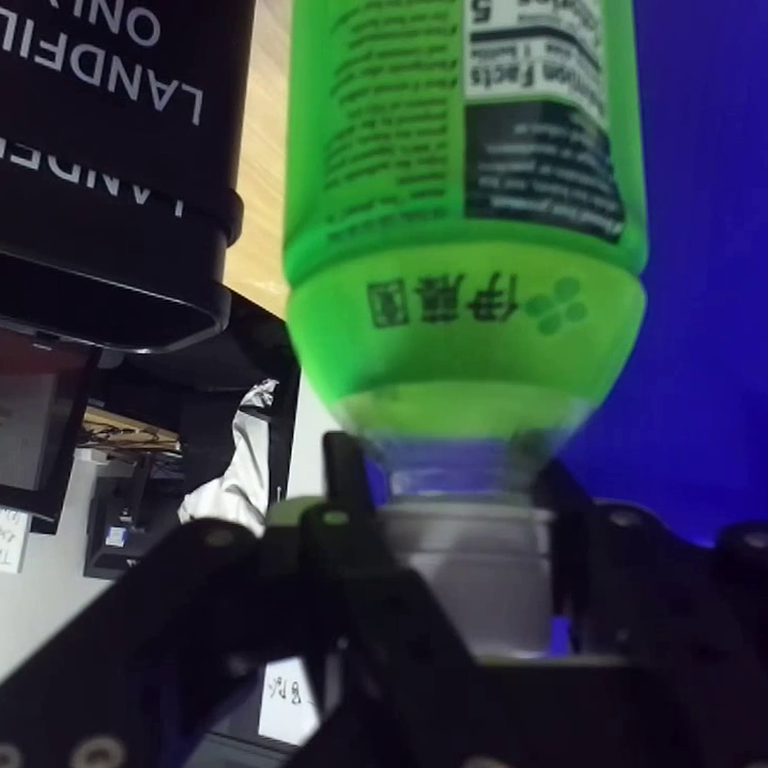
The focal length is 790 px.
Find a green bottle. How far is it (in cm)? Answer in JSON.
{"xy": [465, 242], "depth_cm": 13.4}
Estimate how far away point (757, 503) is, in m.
0.17
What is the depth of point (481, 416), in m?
0.14
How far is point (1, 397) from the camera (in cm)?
161.9
